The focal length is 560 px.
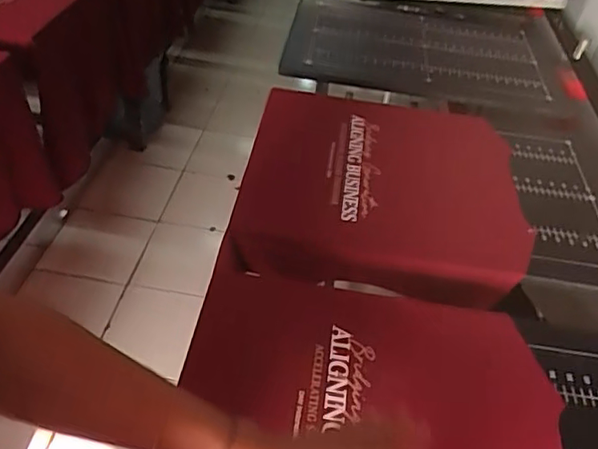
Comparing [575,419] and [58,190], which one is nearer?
[575,419]

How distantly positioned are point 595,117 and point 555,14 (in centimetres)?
43.7

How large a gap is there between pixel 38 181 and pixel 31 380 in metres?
1.083

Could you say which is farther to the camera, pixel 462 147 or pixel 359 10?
pixel 359 10

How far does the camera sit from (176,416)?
0.439 metres

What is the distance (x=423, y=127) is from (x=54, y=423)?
83.8 cm

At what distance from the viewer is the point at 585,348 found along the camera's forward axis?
691 millimetres

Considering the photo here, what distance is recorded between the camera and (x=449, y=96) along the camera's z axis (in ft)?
3.894

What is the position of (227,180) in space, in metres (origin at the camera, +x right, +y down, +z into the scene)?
(-0.330, -0.201, 2.578)

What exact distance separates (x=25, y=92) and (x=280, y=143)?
68.3cm

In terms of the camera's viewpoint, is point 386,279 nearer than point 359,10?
Yes

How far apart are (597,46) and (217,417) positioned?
1.642 m

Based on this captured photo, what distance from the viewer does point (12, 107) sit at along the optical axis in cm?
128.9

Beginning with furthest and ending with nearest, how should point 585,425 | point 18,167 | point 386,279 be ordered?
point 18,167 > point 386,279 > point 585,425

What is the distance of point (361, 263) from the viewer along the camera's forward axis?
0.822 m

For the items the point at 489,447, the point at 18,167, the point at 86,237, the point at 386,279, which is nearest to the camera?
the point at 489,447

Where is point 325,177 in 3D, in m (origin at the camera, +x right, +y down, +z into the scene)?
(0.044, -0.079, 0.938)

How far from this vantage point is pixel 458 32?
54.20 inches

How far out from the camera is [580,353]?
0.683 m

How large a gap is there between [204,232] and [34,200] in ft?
2.965

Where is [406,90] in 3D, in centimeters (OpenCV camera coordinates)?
(22.9, -28.6, 119.2)

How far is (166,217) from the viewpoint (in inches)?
88.73

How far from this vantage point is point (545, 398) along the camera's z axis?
0.635m
